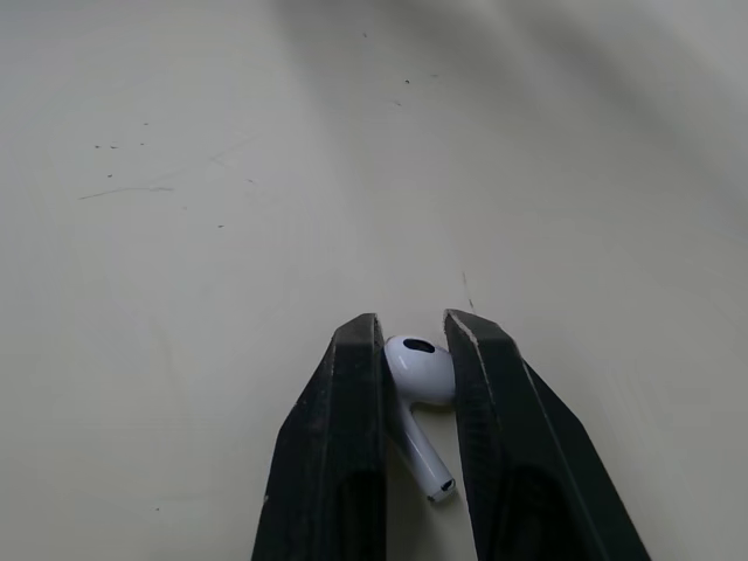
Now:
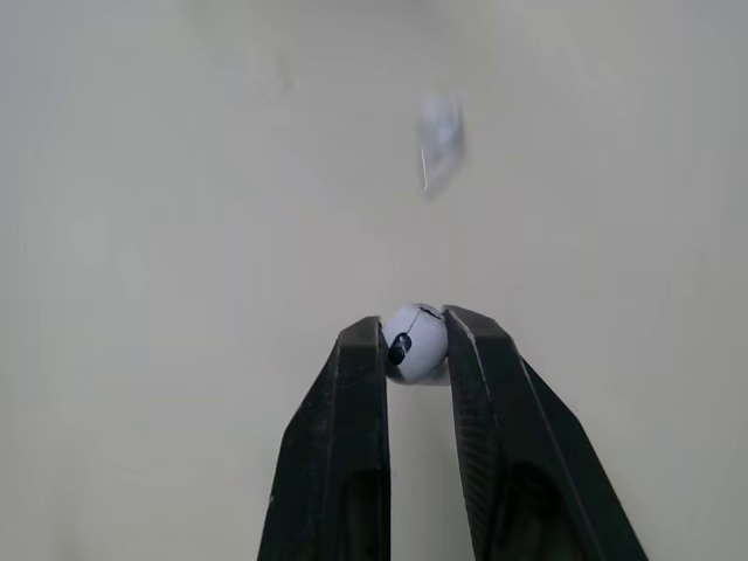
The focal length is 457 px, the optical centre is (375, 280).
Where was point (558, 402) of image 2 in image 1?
on the gripper
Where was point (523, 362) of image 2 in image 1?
on the gripper
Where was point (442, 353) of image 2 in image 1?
moved
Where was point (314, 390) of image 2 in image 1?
on the gripper
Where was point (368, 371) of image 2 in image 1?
on the gripper
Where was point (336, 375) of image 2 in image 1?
on the gripper
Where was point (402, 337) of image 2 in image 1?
moved
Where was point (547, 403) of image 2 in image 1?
on the gripper
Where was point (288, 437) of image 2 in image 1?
on the gripper
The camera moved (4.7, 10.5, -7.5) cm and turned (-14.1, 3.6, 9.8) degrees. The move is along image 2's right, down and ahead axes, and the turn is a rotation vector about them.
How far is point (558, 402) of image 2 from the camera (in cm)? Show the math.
Match in image 1: it moves with the camera, so can't triangulate
Estimated depth ~ 6.8 cm
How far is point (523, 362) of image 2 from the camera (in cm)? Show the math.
Match in image 1: it moves with the camera, so can't triangulate
Estimated depth ~ 7.3 cm
